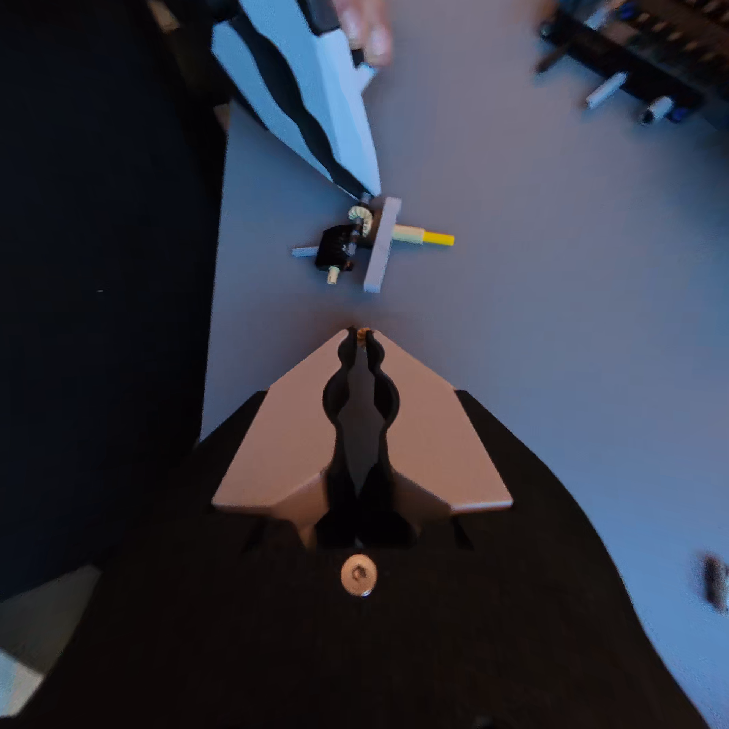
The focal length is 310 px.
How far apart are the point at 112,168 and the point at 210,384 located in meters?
0.133

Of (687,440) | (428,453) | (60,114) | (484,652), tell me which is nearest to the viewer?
(484,652)

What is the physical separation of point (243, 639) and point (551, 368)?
0.145 metres

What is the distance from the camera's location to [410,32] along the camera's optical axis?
186mm

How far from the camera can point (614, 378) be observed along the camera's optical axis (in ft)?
0.431

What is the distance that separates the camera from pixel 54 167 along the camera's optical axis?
15.4 centimetres

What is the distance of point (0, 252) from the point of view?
5.67 inches

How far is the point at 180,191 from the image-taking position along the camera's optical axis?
205 mm

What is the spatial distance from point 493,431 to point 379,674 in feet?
0.187

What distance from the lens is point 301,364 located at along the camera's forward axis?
107mm

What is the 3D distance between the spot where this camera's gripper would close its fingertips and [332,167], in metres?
0.091

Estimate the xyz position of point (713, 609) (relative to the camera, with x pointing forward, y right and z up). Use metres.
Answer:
(0.112, 0.128, -0.090)

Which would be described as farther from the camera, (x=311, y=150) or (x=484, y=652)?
(x=311, y=150)

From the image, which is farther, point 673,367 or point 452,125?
point 452,125

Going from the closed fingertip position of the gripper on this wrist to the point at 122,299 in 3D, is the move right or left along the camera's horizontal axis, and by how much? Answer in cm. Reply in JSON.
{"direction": "left", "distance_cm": 14.3}

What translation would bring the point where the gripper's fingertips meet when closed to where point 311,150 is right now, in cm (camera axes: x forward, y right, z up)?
(0.7, -2.7, 9.6)

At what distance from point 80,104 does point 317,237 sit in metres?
0.137

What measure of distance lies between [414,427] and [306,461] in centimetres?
2.9

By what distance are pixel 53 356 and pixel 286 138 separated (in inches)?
6.64

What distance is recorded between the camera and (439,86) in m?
0.176

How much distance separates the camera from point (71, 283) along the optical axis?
162 millimetres

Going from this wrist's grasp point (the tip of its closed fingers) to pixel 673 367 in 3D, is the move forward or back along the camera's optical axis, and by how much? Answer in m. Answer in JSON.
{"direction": "back", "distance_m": 0.027}

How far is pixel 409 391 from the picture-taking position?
9.5cm

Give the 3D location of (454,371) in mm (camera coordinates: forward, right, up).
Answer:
(151, 45, -3)

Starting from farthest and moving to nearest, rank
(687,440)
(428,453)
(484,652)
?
(687,440), (428,453), (484,652)

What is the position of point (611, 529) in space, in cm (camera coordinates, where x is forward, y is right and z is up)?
(12.4, 10.0, -6.7)

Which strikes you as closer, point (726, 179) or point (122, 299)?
point (726, 179)
